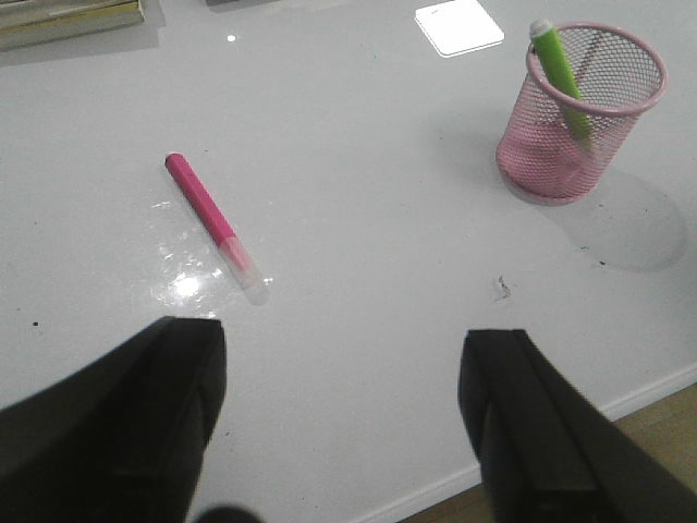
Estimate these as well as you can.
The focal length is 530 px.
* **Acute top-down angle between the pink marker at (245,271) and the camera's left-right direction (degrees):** 56 deg
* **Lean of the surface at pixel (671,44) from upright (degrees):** 90 deg
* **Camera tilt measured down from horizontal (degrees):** 60 deg
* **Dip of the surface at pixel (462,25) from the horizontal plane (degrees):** 0 deg
